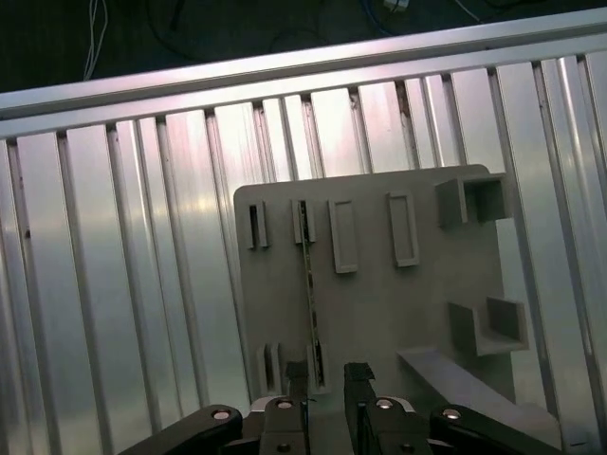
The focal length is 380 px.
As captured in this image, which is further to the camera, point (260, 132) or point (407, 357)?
point (260, 132)

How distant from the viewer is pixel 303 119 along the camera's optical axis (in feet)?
1.01

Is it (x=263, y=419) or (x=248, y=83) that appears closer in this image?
(x=263, y=419)

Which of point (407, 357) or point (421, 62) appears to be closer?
point (407, 357)

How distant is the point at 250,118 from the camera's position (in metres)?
0.31

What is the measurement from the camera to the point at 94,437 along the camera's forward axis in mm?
291

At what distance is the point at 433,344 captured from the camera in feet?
0.97

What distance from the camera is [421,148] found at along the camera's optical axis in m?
0.31

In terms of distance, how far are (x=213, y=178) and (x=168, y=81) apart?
3.41 inches

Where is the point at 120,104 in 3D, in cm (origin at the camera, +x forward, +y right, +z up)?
(30.1, -14.6, 10.4)

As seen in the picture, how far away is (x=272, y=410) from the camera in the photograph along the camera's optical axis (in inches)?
4.24

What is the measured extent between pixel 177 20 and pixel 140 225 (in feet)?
3.58

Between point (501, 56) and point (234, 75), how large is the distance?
224 mm

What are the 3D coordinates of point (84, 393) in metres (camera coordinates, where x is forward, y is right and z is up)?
(0.292, -0.171, -0.126)

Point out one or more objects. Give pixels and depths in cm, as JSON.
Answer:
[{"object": "ribbed aluminium table", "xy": [142, 284], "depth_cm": 29.8}, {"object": "flat grey plastic fixture plate", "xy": [379, 303], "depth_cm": 29.5}]

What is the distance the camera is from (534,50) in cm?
31.5

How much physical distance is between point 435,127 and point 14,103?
341 mm

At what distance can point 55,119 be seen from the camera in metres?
0.30
